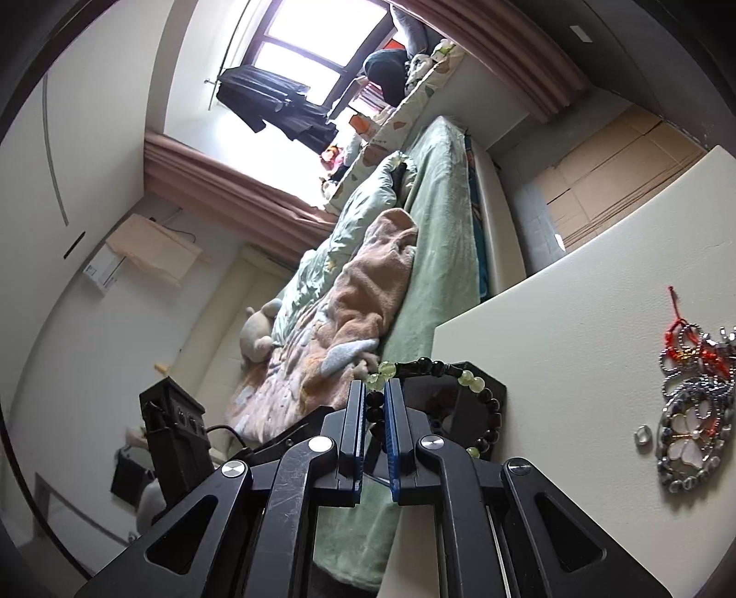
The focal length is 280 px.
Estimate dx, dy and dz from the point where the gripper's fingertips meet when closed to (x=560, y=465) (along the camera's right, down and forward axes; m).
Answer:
(0.131, 0.068, 0.017)

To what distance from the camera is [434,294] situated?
0.444m

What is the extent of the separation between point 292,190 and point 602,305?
225.1 centimetres

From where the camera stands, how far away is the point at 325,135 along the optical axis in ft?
6.242

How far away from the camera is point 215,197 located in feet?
6.303

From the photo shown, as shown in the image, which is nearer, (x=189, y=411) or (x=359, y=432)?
(x=359, y=432)

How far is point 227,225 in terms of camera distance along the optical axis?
7.165 ft

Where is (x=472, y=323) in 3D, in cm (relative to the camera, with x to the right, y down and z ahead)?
(11.7, 0.8, 31.8)

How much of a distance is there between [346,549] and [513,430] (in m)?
0.264

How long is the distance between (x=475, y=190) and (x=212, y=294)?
2202 millimetres

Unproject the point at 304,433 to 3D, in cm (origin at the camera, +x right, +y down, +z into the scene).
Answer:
(-4.2, 7.2, 16.1)

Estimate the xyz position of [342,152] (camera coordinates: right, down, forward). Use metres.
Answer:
(-0.277, -1.515, 2.302)

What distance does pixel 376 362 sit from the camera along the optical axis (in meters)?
0.454

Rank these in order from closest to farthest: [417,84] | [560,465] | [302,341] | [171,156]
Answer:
1. [560,465]
2. [302,341]
3. [417,84]
4. [171,156]

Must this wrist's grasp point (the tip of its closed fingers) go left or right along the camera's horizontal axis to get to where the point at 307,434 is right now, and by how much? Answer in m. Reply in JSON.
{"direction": "left", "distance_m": 0.041}

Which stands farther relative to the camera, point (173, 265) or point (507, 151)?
point (173, 265)

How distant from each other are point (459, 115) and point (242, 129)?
197.6 cm

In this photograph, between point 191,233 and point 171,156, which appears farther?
point 191,233

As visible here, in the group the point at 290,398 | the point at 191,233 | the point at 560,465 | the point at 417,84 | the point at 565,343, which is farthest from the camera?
the point at 191,233

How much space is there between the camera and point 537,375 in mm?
207

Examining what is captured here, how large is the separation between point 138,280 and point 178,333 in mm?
626

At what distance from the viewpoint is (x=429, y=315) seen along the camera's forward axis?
0.420 m

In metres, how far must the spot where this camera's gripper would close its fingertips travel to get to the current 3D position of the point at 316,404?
0.332

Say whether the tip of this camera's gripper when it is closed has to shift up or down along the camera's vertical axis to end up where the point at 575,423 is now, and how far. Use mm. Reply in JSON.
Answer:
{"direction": "down", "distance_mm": 39}

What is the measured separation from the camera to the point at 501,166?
1305 mm

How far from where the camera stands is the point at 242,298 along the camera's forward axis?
2290mm

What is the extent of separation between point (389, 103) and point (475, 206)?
121.3 cm
